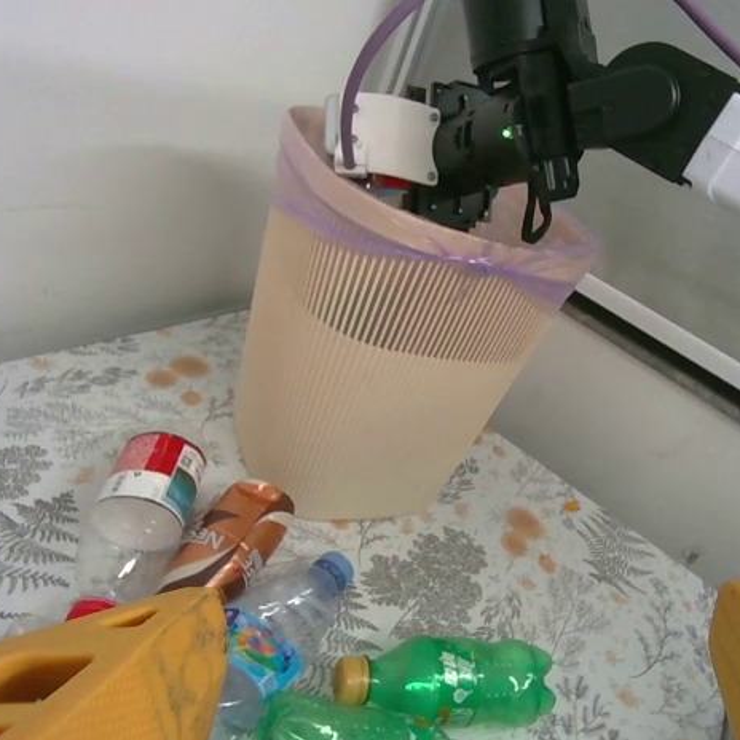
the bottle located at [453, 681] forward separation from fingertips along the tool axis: 22.6 cm
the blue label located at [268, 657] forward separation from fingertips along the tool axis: 20.7 cm
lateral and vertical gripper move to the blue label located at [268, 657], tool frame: Left 12.1 cm / down 24.9 cm
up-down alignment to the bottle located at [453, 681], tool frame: Down 29.1 cm
